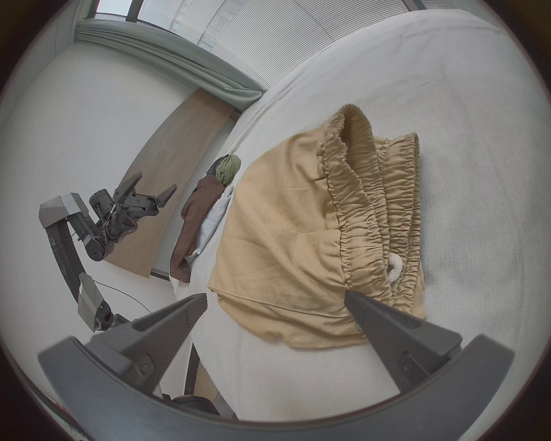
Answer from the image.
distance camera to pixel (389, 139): 0.115 m.
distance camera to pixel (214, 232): 0.392 m.
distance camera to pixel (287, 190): 0.157 m.
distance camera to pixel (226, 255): 0.176 m.
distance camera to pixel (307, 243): 0.116 m.
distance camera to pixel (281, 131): 0.317 m.
